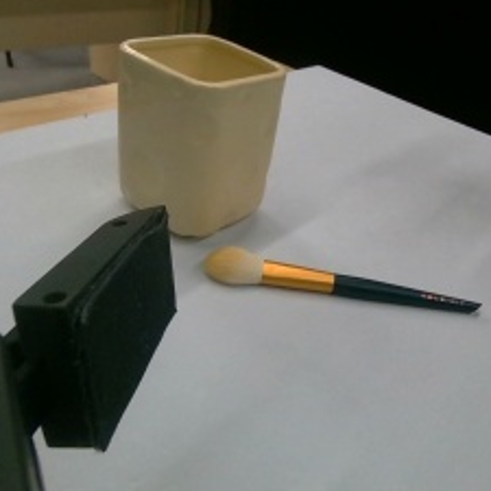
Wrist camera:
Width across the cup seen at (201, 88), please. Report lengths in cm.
Around 9.9cm across.
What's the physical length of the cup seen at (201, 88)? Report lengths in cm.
About 14.1cm.
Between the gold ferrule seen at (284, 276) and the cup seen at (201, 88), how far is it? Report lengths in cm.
That's roughly 12.2cm.
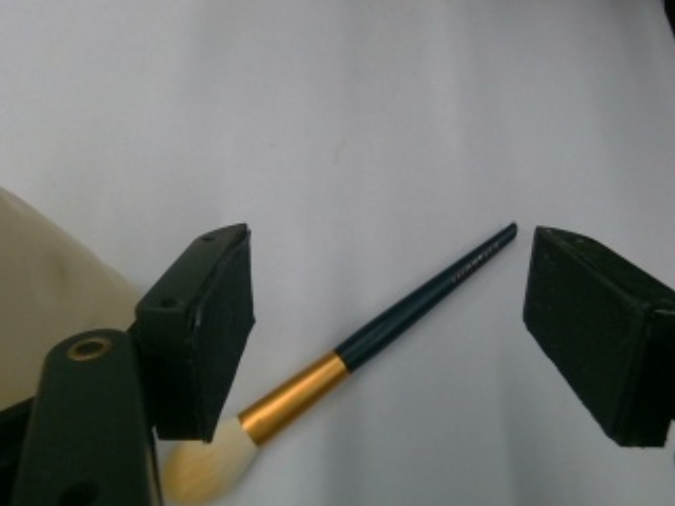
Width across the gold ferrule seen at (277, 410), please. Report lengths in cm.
Around 1.3cm across.
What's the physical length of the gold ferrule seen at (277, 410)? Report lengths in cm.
About 4.5cm.
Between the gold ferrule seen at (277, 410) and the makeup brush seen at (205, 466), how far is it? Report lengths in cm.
That's roughly 3.2cm.
